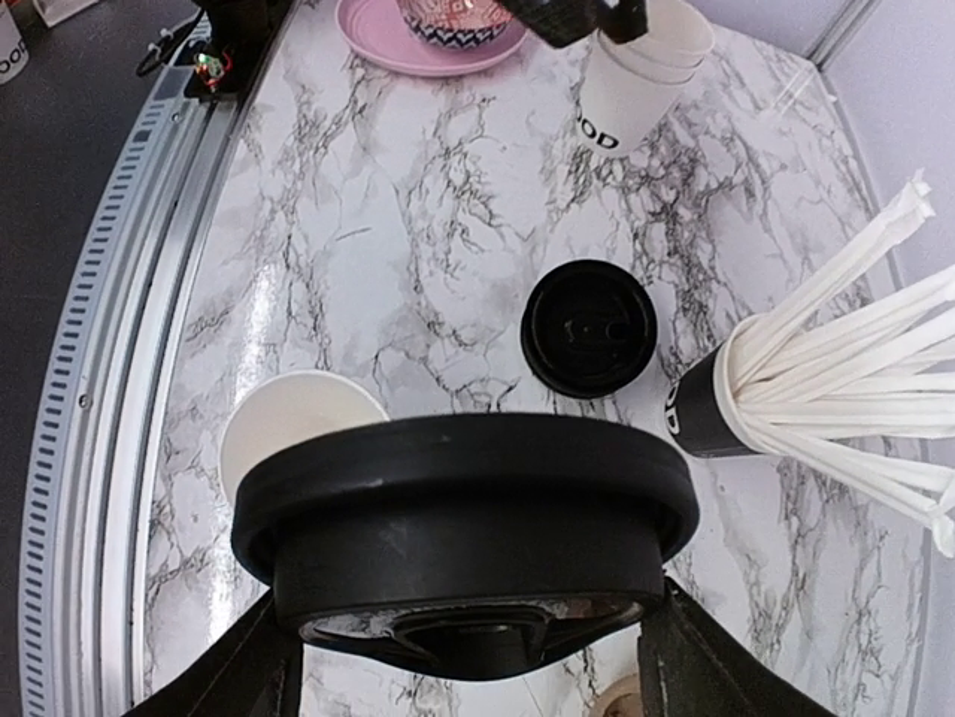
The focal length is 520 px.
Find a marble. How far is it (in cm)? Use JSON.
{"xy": [396, 209], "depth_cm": 39.5}
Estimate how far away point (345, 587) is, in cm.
6.1
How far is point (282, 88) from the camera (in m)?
0.424
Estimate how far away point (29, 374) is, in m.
0.321
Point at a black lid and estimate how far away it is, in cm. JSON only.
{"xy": [588, 327], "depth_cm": 34.5}
